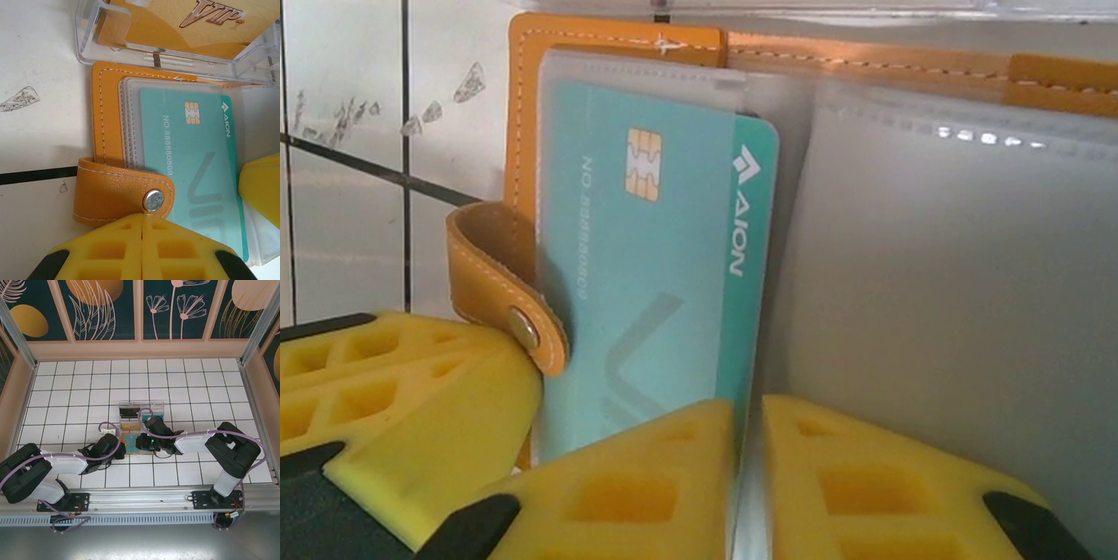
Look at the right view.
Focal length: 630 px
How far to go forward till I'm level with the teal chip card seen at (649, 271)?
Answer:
Approx. 1.9cm.
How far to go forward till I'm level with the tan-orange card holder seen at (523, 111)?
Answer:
Approx. 5.6cm.
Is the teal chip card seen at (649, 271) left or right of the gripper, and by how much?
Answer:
1.6cm left.
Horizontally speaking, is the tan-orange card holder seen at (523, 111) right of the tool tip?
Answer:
No.
